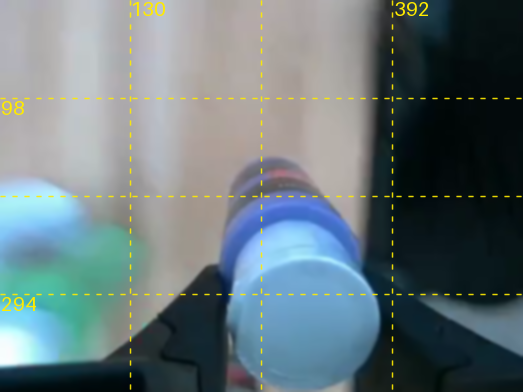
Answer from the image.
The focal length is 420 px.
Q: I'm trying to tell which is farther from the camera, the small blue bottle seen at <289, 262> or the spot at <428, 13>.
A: the spot at <428, 13>
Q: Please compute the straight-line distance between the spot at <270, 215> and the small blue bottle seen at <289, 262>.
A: 22 mm
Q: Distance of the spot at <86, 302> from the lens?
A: 293 mm
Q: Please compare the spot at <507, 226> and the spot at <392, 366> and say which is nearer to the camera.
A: the spot at <392, 366>
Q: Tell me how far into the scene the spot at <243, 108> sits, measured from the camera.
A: 299 mm
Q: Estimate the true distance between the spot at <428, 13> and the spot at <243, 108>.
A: 149 mm
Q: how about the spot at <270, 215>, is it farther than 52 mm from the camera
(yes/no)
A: yes
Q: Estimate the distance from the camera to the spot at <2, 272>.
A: 283 mm
